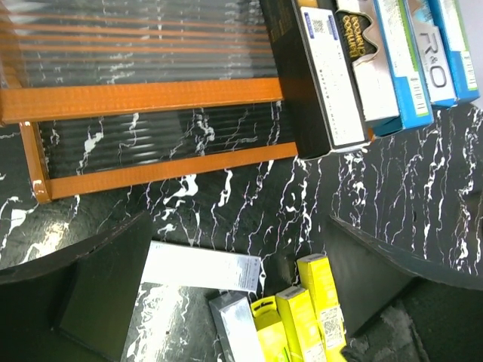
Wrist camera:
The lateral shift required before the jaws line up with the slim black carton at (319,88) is 0.06 m to the right.
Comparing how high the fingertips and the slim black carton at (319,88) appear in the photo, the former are lower.
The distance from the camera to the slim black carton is 0.24 m.
